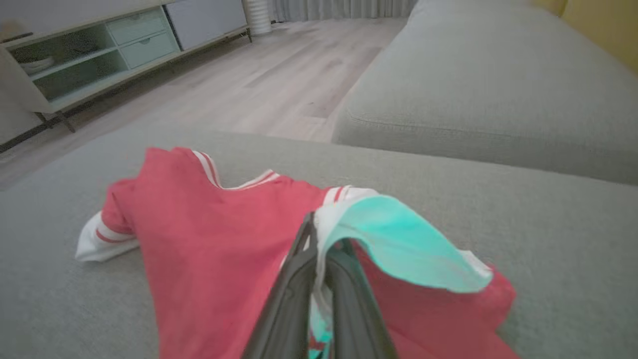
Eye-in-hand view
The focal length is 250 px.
Going straight from the surface at (282, 72) to the surface at (93, 50) covers 124.6 centimetres.
Looking through the camera, the surface at (170, 209) is about 15.2 centimetres away.
The segment joining the surface at (541, 142) and the surface at (575, 112) has a length of 7.6 centimetres.
